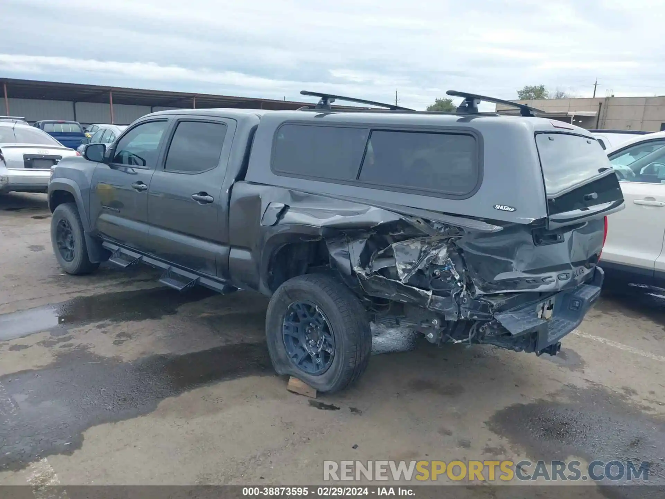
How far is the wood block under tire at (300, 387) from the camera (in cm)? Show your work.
Edge pixels: (287, 383), (316, 394)
Physical size ~ 22.6 cm
Apparent size = sqrt((316 - 287)**2 + (394 - 383)**2) = 31 px
Focal length ~ 530 px
Distance = focal length * physical size / apparent size = 530 * 22.6 / 31 = 386.4 cm
